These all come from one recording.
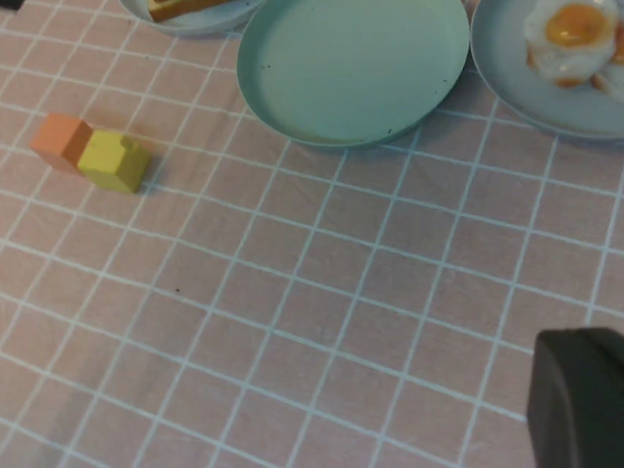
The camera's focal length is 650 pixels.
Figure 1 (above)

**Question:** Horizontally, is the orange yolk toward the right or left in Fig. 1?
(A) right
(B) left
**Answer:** (A) right

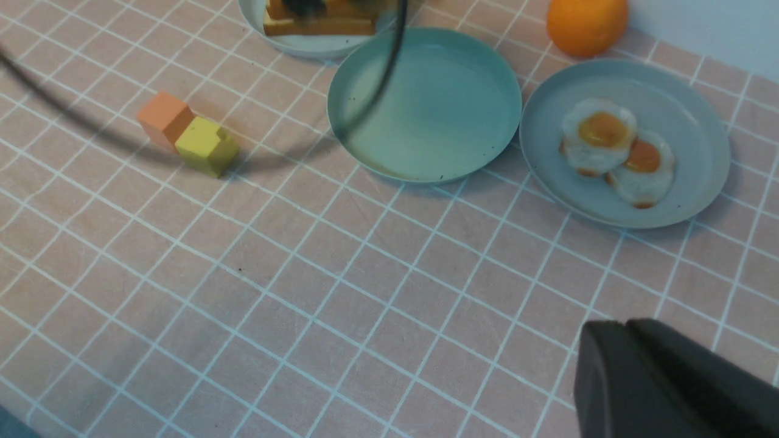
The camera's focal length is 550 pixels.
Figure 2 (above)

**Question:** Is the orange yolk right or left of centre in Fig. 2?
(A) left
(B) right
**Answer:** (B) right

